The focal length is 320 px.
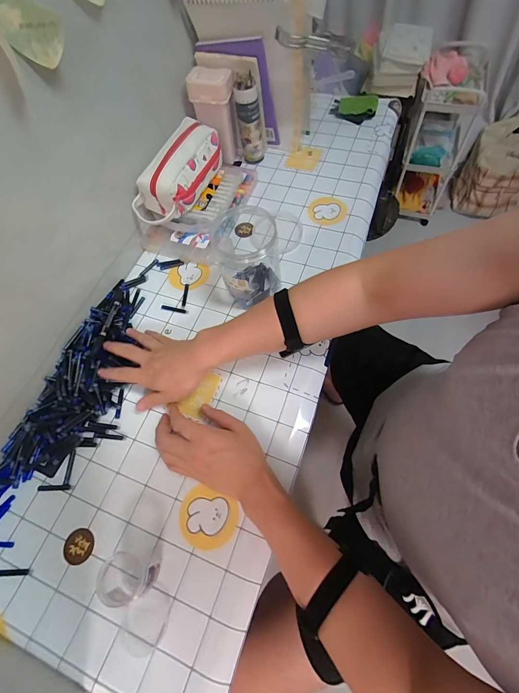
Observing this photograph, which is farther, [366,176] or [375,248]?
[375,248]

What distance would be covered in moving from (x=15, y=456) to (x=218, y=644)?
378 mm

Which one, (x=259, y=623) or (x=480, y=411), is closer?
(x=480, y=411)

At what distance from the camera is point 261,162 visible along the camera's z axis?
2.442 feet

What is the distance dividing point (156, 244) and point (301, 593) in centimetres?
60.6

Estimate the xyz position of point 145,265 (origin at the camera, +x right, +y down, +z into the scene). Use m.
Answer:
(-0.230, -0.167, 0.648)

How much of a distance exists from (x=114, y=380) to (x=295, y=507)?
32.2cm

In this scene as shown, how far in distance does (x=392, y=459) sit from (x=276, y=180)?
0.615 m

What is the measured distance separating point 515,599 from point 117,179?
0.718m

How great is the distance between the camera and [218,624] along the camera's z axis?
40.3cm

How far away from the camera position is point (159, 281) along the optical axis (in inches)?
24.47

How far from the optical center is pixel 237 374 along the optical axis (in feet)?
1.747

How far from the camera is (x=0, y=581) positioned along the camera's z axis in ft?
1.465

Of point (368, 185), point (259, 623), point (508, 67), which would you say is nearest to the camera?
point (259, 623)

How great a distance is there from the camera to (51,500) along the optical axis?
481 millimetres

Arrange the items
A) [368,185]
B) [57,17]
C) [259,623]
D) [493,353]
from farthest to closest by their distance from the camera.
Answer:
[368,185], [259,623], [57,17], [493,353]

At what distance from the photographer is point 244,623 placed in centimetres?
40.2

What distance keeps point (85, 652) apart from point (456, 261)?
0.594 metres

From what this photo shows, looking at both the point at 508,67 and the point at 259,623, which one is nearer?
the point at 259,623

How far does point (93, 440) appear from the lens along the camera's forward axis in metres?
0.508

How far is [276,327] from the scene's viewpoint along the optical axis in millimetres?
416

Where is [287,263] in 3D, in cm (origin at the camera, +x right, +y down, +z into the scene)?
(5.4, -16.4, 61.2)

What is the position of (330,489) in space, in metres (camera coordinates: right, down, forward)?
(0.236, 0.466, 1.099)
